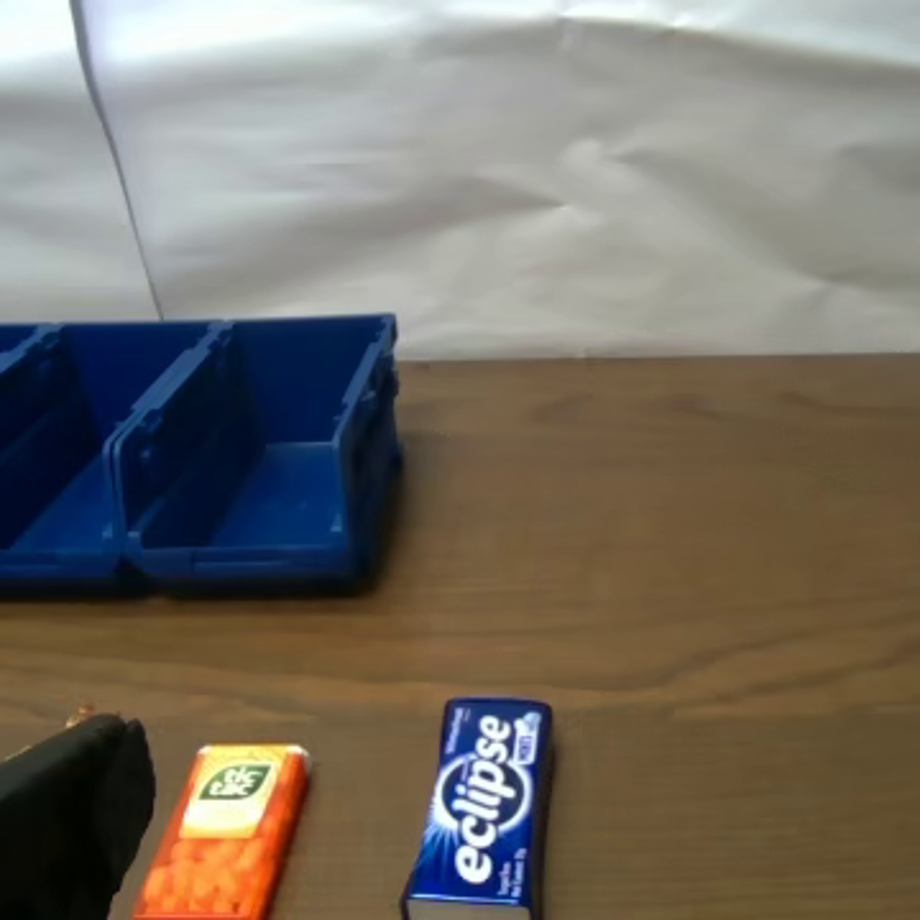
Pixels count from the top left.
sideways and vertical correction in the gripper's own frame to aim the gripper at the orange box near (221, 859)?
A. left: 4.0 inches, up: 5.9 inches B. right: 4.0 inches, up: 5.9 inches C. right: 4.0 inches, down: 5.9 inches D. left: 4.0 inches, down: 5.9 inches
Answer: D
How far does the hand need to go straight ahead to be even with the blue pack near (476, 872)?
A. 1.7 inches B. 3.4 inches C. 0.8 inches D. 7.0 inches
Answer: B
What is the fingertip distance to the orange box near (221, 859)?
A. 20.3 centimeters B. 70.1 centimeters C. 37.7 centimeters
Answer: A
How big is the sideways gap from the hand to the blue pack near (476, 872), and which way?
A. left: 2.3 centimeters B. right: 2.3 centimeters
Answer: A
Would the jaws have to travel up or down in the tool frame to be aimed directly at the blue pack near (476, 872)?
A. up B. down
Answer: B
